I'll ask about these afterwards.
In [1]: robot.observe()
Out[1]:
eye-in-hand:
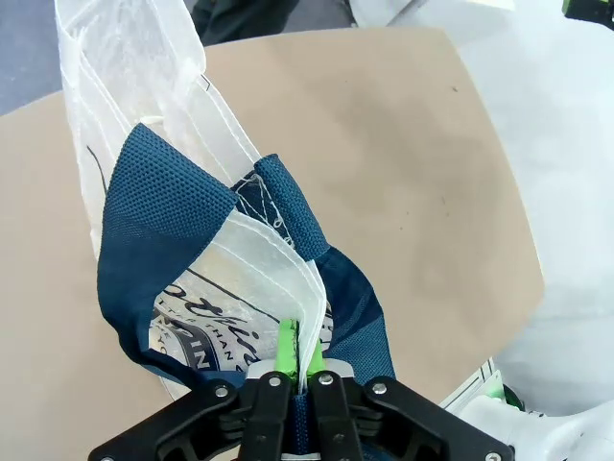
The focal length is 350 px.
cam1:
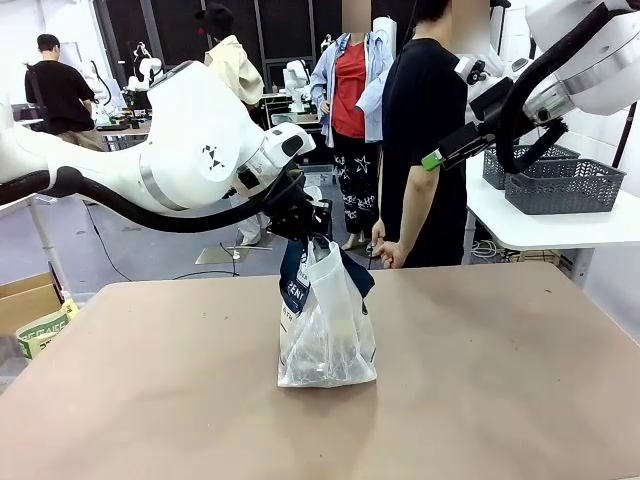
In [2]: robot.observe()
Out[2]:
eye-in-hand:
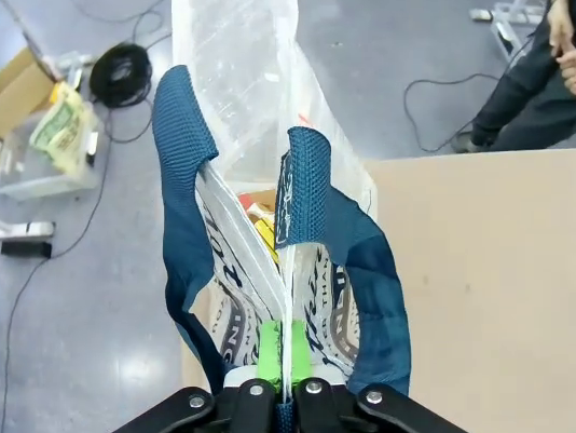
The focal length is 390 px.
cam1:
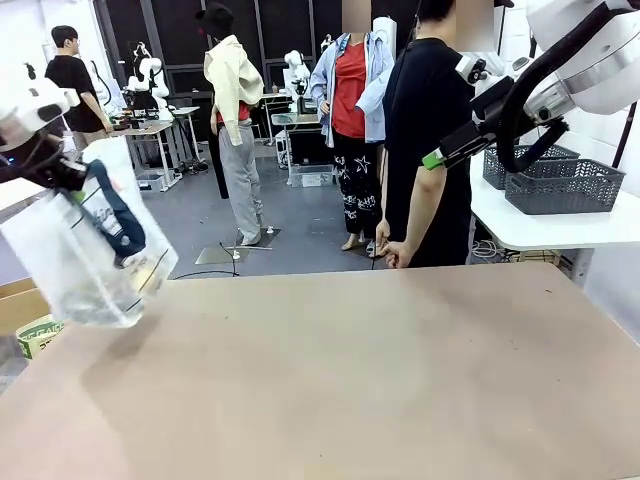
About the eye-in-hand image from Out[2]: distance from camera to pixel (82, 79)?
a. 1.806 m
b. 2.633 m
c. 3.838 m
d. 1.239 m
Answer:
a. 1.806 m
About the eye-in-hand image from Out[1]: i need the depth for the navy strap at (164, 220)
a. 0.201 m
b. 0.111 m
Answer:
b. 0.111 m
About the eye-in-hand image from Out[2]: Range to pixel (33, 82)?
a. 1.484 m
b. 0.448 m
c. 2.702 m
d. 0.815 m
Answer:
a. 1.484 m
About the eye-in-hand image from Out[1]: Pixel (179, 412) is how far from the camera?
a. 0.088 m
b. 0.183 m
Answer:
a. 0.088 m
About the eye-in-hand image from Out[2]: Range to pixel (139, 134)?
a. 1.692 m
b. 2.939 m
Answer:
a. 1.692 m
